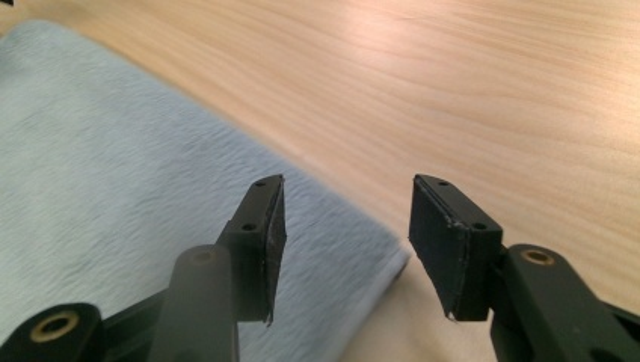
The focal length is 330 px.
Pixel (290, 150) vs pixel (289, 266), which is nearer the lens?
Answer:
Pixel (289, 266).
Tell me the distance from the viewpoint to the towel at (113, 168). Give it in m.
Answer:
0.192 meters.
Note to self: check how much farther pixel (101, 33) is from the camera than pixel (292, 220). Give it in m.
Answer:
0.141 meters.
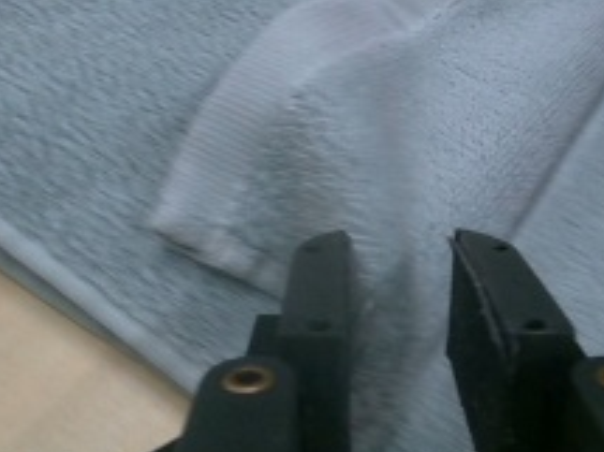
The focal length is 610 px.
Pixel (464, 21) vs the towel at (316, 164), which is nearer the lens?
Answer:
The towel at (316, 164).
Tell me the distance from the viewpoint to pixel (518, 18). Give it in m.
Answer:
0.222 meters.
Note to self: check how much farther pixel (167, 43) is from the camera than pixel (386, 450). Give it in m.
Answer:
0.075 meters.
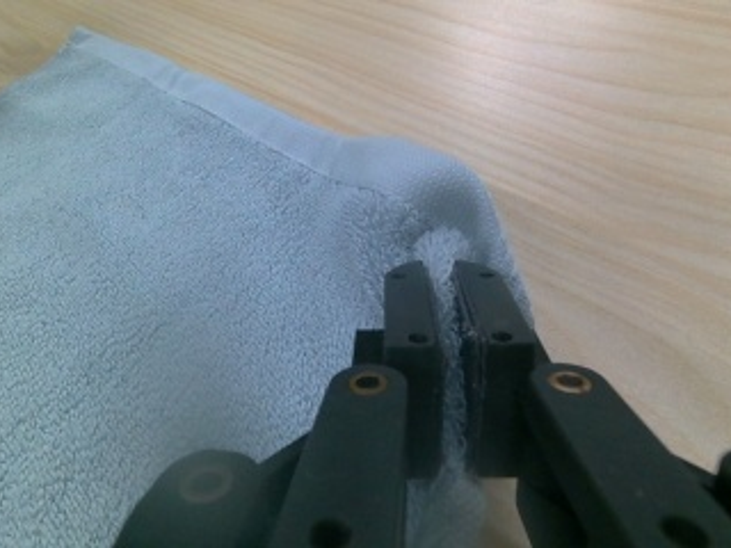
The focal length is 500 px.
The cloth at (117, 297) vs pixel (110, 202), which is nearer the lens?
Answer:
The cloth at (117, 297).
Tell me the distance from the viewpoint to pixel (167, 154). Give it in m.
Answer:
0.219 meters.
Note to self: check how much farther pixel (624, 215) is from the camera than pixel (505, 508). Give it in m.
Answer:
0.062 meters.
